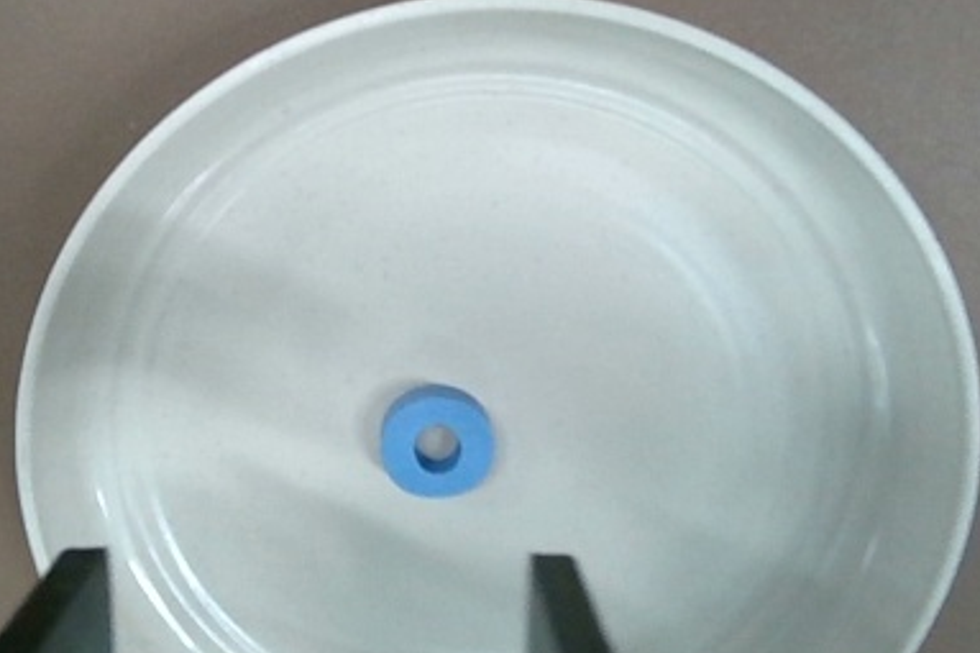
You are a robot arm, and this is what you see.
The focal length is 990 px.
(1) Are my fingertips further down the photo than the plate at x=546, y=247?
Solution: yes
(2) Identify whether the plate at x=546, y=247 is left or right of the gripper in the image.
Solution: right
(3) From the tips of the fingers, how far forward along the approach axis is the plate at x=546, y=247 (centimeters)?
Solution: roughly 5.4 centimeters
